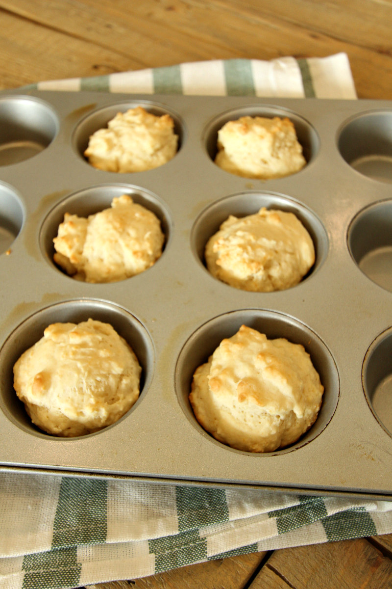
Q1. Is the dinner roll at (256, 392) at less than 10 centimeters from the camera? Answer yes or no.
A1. No.

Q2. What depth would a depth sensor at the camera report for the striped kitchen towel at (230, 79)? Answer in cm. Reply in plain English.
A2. 49.1 centimeters, roughly.

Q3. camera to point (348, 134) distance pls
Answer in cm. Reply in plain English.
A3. The depth is 44.2 centimeters.

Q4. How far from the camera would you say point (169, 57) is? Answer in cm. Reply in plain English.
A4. Approximately 51.9 centimeters.

